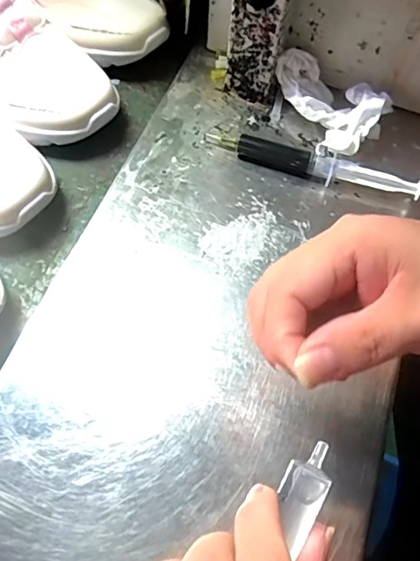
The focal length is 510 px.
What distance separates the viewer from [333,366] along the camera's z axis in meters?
0.20

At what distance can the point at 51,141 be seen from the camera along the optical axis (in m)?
0.41

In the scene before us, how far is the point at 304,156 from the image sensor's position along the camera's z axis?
0.39 meters

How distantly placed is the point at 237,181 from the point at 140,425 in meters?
0.19

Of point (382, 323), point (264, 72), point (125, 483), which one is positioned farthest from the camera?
point (264, 72)

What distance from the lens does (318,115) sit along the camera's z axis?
16.00 inches

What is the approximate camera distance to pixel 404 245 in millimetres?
205

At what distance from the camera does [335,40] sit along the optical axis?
39.7 centimetres

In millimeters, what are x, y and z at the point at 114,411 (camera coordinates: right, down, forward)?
(-57, 79, 314)

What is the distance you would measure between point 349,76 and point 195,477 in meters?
0.34

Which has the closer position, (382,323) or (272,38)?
(382,323)

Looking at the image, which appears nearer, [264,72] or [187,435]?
[187,435]

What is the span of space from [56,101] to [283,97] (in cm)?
18.4

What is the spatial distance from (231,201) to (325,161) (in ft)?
0.26

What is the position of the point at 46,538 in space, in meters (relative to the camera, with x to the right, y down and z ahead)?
(-0.087, 0.137, 0.283)

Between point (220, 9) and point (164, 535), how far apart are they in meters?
0.39

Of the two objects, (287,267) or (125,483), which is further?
(125,483)

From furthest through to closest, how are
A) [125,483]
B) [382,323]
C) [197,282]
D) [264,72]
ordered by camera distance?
[264,72] → [197,282] → [125,483] → [382,323]

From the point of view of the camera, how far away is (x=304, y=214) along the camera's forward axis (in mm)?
381

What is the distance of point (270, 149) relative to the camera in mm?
392

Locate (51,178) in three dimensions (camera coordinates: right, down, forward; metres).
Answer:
(-0.120, -0.077, 0.385)

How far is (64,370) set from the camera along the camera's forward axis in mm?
323

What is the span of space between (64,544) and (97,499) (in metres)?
0.03
